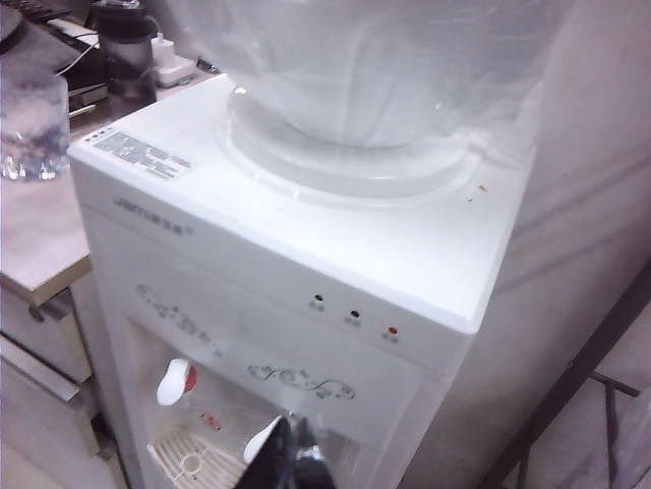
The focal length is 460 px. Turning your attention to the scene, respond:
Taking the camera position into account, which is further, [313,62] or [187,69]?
[187,69]

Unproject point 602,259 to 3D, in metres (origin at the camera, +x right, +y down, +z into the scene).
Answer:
(0.284, 0.017, 0.487)

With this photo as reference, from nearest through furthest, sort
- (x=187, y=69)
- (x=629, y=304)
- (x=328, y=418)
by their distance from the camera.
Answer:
(x=328, y=418) < (x=629, y=304) < (x=187, y=69)

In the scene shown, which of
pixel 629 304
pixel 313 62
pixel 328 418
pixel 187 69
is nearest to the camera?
pixel 313 62

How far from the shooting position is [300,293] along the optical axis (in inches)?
11.02

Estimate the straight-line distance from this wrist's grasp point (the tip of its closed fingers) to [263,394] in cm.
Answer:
27.5

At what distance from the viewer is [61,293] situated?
1.681 ft

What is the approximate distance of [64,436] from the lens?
699 mm

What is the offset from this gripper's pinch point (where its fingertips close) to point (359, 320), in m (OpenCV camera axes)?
(0.025, 0.008, 0.174)

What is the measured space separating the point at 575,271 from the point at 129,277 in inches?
17.68

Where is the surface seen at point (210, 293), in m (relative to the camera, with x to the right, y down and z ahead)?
(-0.084, 0.035, 0.320)

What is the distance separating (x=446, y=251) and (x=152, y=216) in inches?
7.50

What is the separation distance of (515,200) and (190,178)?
0.230 m

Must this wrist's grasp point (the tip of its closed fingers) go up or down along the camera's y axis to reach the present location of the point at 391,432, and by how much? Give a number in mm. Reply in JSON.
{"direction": "down", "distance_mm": 91}

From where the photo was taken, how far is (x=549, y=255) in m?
0.513

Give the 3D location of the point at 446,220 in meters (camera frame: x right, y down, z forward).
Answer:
(0.076, -0.015, 0.308)

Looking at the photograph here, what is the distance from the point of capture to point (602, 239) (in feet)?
1.561

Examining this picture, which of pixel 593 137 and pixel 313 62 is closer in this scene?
pixel 313 62

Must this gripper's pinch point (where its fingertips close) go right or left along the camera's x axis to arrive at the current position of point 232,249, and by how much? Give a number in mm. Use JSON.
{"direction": "left", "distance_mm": 52}

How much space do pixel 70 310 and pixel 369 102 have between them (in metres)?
0.450

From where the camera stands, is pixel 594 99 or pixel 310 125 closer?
pixel 310 125

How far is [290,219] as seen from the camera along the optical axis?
0.287 meters

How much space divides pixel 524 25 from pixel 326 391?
0.819 feet

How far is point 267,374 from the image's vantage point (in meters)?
0.340

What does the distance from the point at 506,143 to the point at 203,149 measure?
0.232 metres

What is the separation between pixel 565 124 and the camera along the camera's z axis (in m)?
0.433

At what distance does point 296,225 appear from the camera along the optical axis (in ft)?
0.932
